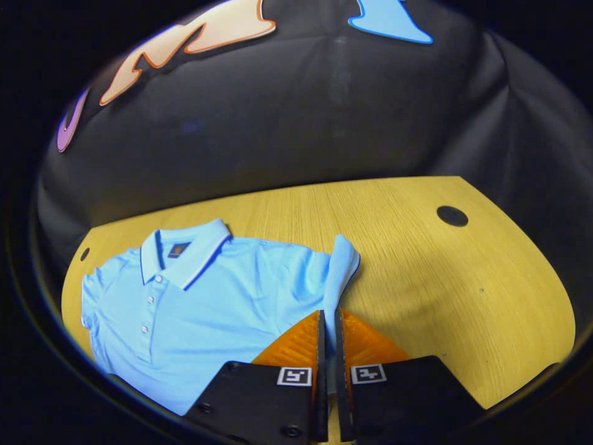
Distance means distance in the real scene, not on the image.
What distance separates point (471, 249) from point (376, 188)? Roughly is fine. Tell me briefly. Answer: approx 0.19 meters
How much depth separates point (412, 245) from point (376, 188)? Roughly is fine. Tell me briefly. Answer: 0.11 meters more distance.
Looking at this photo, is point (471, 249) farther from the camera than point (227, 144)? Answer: no
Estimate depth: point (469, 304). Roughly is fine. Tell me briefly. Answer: Around 0.12 meters.
